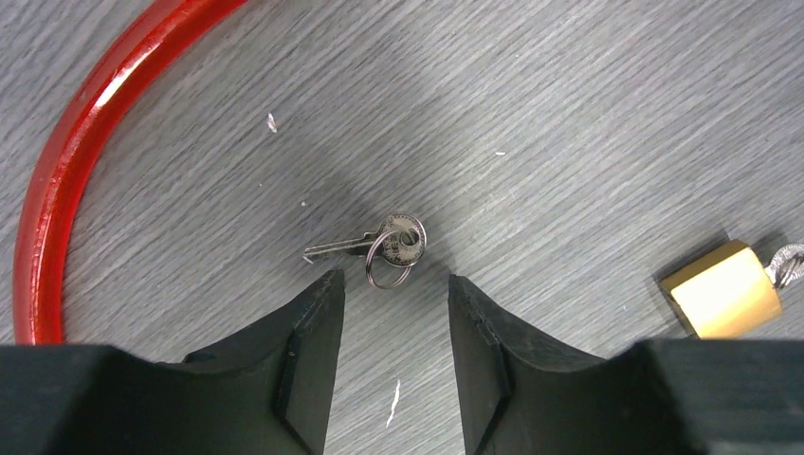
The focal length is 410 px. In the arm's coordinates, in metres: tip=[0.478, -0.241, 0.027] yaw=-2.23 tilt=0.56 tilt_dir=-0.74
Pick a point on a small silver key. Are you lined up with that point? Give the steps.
Small silver key: at (406, 242)
Going straight down, the gripper lands at: (392, 275)
Gap right in the picture ≈ 0.005 m
Gap up in the picture ≈ 0.014 m
Picture right, in the arm's axes = (cos(yaw), sin(yaw)) = (cos(-2.23), sin(-2.23)) = (-0.612, -0.790)
Picture up, in the arm's axes = (-sin(yaw), cos(yaw)) = (0.790, -0.612)
Move = gap right × picture right + gap up × picture up = 0.005 × (-0.612, -0.790) + 0.014 × (0.790, -0.612) = (0.008, -0.013) m
Target = tip + move = (0.478, -0.241) + (0.008, -0.013) = (0.486, -0.254) m
Distance to move = √(0.008² + (-0.013)²) = 0.015 m
Lined up (within 0.02 m)? 0.015 < 0.02, so yes
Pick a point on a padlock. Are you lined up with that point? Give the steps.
Padlock: at (721, 289)
Going straight down, the gripper lands at: (392, 275)
Gap right in the picture ≈ 0.121 m
Gap up in the picture ≈ -0.004 m
Picture right, in the arm's axes = (cos(yaw), sin(yaw)) = (cos(-2.23), sin(-2.23)) = (-0.612, -0.790)
Picture up, in the arm's axes = (-sin(yaw), cos(yaw)) = (0.790, -0.612)
Move = gap right × picture right + gap up × picture up = 0.121 × (-0.612, -0.790) + (-0.004) × (0.790, -0.612) = (-0.077, -0.093) m
Target = tip + move = (0.478, -0.241) + (-0.077, -0.093) = (0.401, -0.334) m
Distance to move = √((-0.077)² + (-0.093)²) = 0.121 m
Lined up (within 0.02 m)? 0.121 ≥ 0.02, so no
